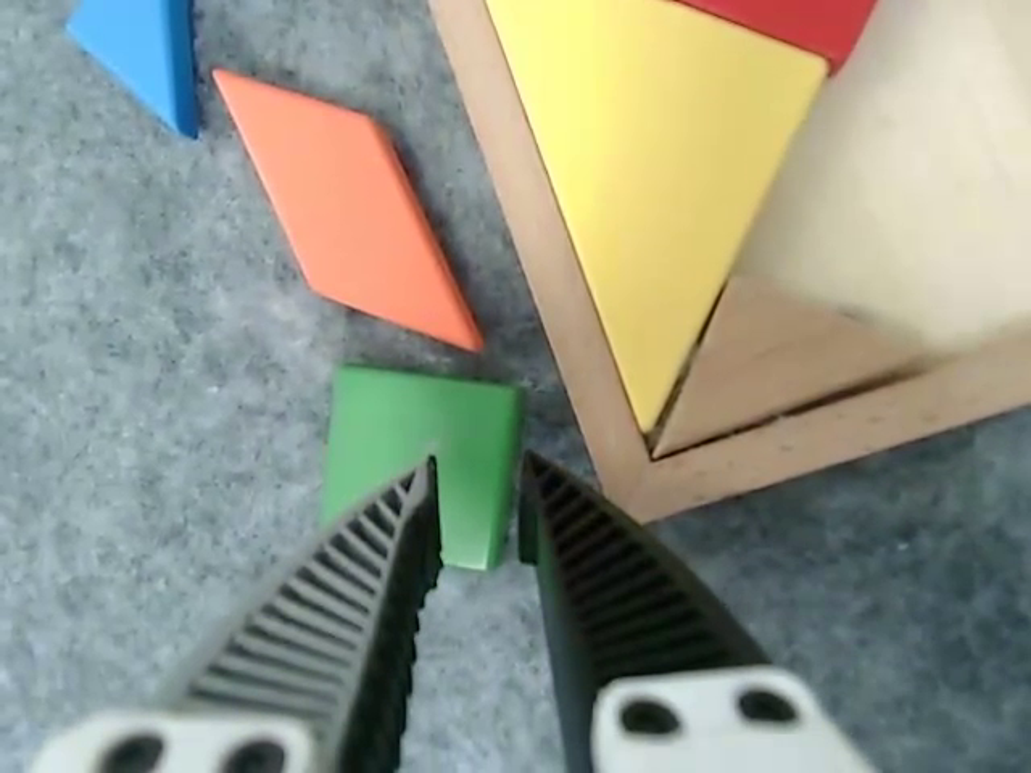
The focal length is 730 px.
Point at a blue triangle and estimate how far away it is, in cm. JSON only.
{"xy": [140, 39], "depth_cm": 14.4}
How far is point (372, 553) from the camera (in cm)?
10.1
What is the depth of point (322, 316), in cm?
14.9
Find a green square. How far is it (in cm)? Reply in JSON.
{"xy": [395, 417], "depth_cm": 13.6}
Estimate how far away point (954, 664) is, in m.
0.132
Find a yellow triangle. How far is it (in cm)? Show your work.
Position in the image: (664, 108)
Endpoints: (565, 216), (792, 134)
Size in pixels = sqrt((792 - 565)**2 + (216 - 134)**2) = 241 px
Physical size ~ 4.0 cm
Distance = focal length * physical size / size in pixels = 730 * 4.0 / 241 = 12.1 cm
